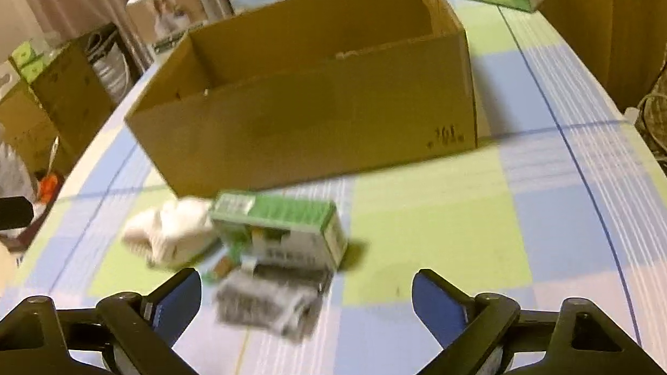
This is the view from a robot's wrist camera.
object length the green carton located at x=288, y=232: 11.8cm.
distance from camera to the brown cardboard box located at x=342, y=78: 33.0cm.
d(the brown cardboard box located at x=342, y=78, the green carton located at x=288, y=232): 13.3cm.
